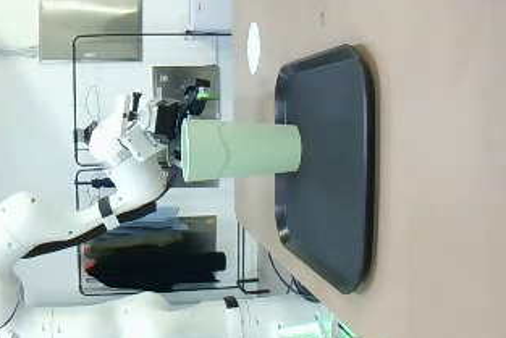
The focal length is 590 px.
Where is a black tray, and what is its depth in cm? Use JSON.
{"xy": [324, 89], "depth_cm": 67.1}
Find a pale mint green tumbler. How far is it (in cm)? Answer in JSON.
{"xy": [220, 149], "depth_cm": 76.4}
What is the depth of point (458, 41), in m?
0.39
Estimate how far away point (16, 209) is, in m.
1.10
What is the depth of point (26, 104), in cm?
433.4
